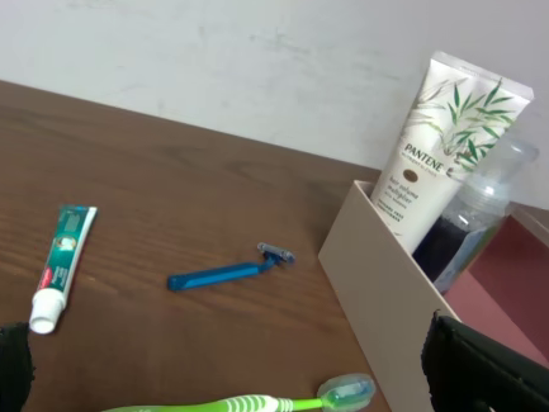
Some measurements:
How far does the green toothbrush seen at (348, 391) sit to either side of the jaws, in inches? Maybe 3.4 in to the right.
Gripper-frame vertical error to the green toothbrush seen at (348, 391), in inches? Shift 6.4 in down.
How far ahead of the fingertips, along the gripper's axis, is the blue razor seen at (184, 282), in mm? About 197 mm, forward only.
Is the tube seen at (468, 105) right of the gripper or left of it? It's right for the tube seen at (468, 105).
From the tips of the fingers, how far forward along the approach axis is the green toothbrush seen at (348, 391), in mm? 115 mm from the fingertips.
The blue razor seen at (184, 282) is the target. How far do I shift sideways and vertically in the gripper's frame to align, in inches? Shift 1.1 in to the left and 5.4 in down.
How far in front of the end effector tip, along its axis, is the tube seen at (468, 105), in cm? 21.0 cm more.
